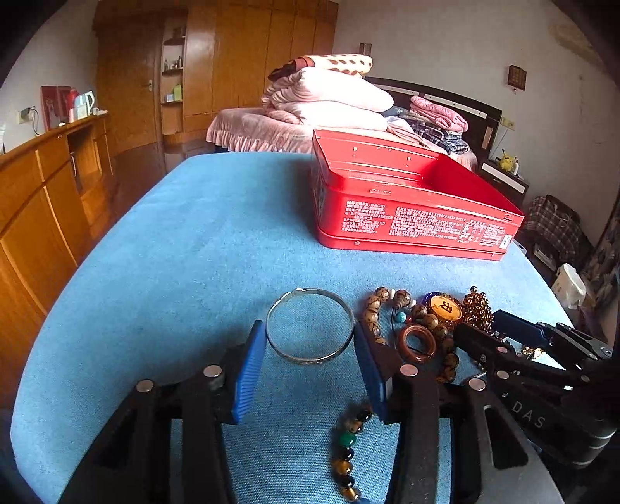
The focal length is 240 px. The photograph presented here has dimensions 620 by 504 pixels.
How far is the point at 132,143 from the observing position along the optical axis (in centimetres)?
247.6

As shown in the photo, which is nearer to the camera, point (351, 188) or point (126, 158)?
point (351, 188)

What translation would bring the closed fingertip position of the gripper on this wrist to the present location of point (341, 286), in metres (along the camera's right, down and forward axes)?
(0.024, -0.018, 0.047)

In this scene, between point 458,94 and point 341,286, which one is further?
point 458,94

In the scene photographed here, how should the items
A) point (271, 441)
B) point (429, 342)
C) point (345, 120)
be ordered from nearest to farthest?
1. point (271, 441)
2. point (429, 342)
3. point (345, 120)

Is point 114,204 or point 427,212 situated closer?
point 427,212

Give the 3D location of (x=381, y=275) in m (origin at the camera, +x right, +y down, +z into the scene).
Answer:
(0.059, 0.009, 0.191)

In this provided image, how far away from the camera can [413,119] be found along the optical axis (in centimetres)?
152.5

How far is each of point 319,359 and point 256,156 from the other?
1.293 feet

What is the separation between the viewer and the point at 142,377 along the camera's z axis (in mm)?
103

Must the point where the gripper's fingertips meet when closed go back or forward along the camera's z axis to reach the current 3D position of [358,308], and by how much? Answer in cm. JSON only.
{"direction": "forward", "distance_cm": 3.3}

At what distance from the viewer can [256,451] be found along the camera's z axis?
87 mm

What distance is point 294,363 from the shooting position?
0.128m

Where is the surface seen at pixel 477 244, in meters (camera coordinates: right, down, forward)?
(0.184, -0.022, 0.215)

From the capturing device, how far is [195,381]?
66 mm

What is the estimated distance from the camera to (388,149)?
1.180ft

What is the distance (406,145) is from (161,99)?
11.519 feet

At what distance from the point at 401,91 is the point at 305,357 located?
10.546 feet

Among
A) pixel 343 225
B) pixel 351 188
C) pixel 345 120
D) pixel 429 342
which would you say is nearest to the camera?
pixel 429 342

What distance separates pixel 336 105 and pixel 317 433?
4.228ft

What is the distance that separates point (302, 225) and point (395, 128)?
147.8 centimetres

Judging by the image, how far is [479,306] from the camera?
0.155 m

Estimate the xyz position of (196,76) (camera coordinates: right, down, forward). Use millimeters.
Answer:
(-1462, -2420, 2098)

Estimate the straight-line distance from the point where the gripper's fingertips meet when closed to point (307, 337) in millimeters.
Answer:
16

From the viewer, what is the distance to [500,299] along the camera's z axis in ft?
0.594

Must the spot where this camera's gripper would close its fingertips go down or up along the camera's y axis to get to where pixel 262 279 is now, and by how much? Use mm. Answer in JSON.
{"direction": "up", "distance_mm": 23}

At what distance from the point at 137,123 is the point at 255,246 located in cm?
386.8
